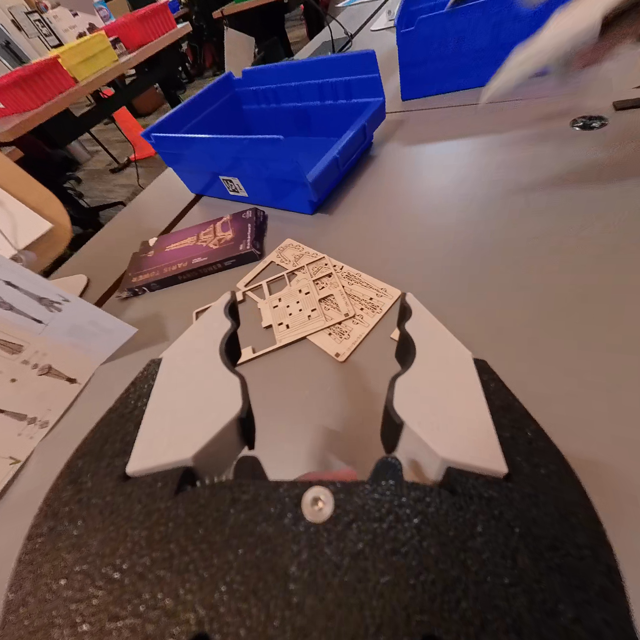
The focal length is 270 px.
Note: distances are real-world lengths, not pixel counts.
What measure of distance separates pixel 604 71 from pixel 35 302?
0.74 meters

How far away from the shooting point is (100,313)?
25.4cm

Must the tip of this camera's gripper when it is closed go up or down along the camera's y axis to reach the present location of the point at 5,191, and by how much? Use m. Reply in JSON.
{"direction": "up", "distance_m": 0.113}

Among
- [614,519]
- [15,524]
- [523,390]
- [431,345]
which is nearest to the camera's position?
[431,345]

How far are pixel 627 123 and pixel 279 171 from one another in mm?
398

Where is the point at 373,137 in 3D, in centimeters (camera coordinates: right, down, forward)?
(8.2, -27.8, 41.0)

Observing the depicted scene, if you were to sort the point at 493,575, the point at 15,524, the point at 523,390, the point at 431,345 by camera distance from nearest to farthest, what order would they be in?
1. the point at 493,575
2. the point at 431,345
3. the point at 523,390
4. the point at 15,524

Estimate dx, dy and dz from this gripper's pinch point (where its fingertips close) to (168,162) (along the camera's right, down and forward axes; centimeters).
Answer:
(-23.7, -23.2, 26.8)

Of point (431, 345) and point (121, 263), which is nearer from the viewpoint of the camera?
point (431, 345)

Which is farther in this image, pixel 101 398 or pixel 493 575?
pixel 101 398

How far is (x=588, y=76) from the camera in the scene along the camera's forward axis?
0.37 metres

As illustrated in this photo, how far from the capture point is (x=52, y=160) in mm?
1455

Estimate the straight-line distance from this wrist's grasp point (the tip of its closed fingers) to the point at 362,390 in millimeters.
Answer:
101

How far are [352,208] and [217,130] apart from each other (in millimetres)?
324

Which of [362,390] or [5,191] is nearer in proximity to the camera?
[362,390]

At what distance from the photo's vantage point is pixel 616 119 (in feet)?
1.02

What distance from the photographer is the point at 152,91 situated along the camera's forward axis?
357.5 cm

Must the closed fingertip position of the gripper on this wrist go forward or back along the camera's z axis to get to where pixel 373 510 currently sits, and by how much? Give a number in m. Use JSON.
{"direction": "back", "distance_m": 0.103}

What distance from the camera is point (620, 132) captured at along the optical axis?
0.30 m

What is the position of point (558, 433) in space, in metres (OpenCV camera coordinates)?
(0.151, 0.072, 0.170)

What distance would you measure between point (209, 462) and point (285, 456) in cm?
15.6

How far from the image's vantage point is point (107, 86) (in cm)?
143.6

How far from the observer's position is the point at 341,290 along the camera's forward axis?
0.27 m

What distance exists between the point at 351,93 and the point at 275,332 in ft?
1.23

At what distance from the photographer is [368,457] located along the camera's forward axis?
0.619 feet

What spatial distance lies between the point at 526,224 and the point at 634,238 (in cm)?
7.8

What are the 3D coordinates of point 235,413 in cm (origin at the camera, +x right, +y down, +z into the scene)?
(-2.2, 2.5, 7.1)
